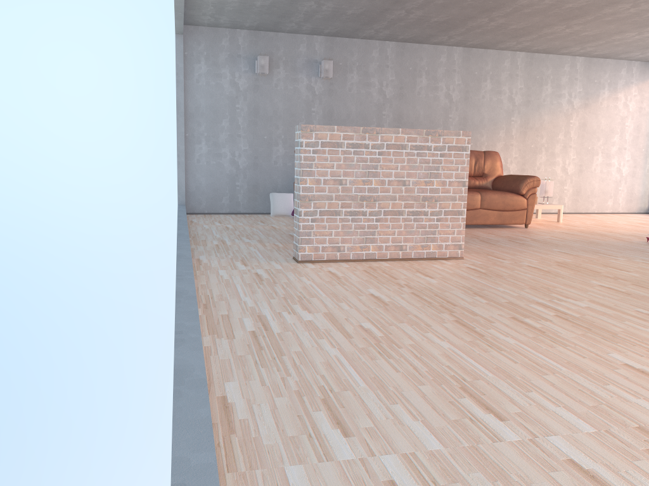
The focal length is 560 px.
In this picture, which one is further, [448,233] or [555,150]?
[555,150]

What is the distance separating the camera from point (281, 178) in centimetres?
790

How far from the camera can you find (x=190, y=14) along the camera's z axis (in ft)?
22.1

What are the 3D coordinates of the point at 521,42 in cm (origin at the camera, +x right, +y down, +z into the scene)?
(274, -280, 781)

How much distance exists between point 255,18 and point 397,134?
338cm

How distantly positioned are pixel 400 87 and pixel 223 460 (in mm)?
7323

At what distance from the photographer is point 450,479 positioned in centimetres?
146

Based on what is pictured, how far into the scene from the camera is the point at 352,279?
383 centimetres

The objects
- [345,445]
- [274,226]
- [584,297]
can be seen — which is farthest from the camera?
[274,226]

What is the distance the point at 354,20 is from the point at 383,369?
5.62m

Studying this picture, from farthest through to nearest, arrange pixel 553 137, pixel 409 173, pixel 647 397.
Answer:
pixel 553 137 > pixel 409 173 > pixel 647 397

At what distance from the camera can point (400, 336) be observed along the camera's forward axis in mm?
2618

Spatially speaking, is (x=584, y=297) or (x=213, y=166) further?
(x=213, y=166)

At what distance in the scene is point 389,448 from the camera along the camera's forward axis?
161cm

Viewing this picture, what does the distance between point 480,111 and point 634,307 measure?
577cm

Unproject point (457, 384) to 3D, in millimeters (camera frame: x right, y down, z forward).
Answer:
(491, 524, 2078)

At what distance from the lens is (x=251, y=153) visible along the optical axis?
775 cm

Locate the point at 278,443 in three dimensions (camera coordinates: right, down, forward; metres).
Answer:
(-0.13, 0.58, 1.62)

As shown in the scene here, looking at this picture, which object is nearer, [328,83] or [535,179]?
[535,179]

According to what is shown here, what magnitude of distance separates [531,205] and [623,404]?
536cm

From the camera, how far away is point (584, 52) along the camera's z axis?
8.46 m

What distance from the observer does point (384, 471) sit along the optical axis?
149cm

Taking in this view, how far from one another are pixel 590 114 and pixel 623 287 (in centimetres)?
613
